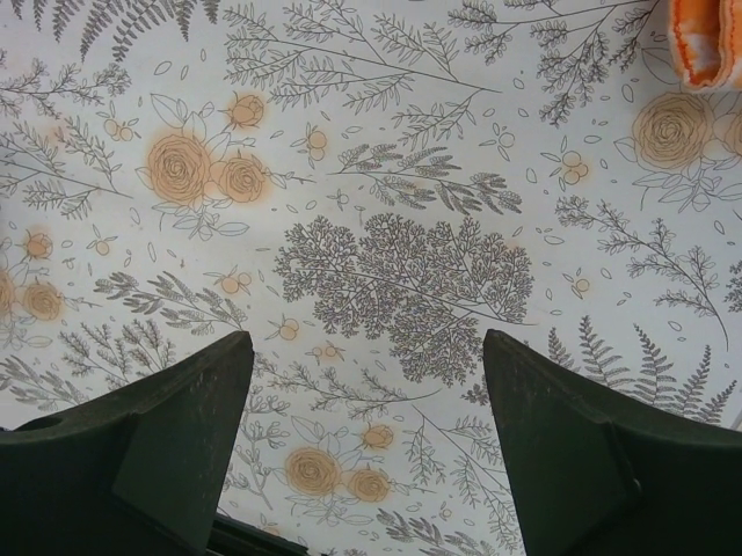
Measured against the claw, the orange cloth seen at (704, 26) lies right.
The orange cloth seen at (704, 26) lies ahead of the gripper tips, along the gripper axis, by 0.125 m.
